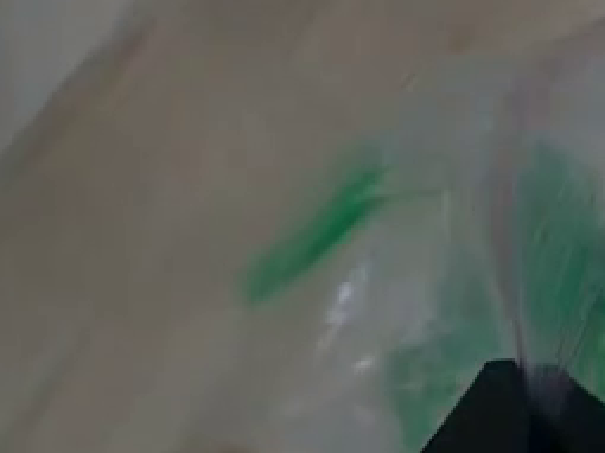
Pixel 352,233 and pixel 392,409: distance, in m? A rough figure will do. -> Roughly 0.07 meters.
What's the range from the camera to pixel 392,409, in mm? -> The camera is 269 millimeters from pixel 392,409.
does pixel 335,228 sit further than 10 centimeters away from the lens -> Yes
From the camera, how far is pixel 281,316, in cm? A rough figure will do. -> 25 centimeters from the camera.
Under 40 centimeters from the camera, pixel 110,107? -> Yes
